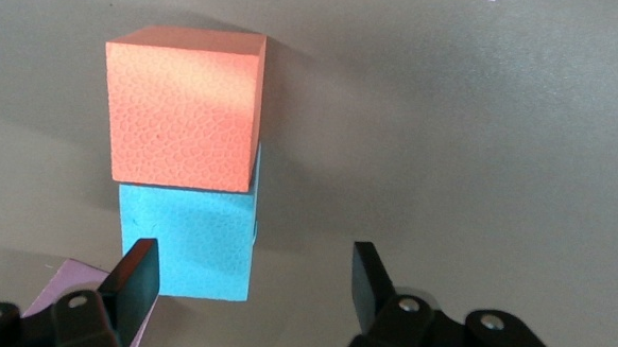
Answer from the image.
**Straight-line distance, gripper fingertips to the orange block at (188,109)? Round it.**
3 inches

